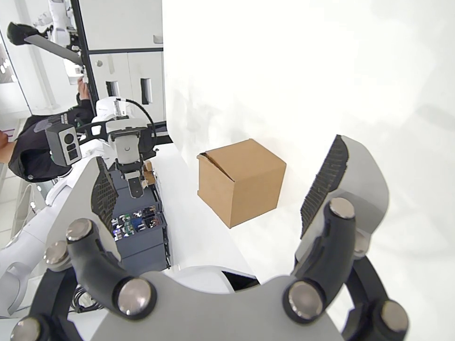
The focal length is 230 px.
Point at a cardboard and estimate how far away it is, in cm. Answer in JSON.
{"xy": [241, 178], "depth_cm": 26.6}
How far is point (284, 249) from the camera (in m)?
0.33
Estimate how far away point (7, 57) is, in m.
4.97
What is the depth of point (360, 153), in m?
0.09
